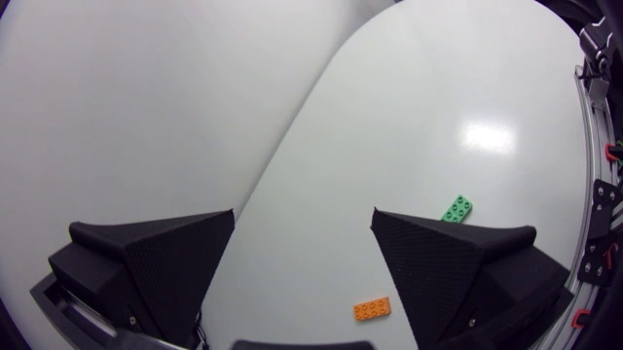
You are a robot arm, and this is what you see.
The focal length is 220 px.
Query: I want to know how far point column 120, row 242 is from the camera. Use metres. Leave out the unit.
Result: 0.038
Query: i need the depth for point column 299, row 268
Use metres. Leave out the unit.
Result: 0.469
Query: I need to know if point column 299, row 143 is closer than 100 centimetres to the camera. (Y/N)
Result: Y.
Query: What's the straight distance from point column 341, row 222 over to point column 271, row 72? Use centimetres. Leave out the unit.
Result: 52.8
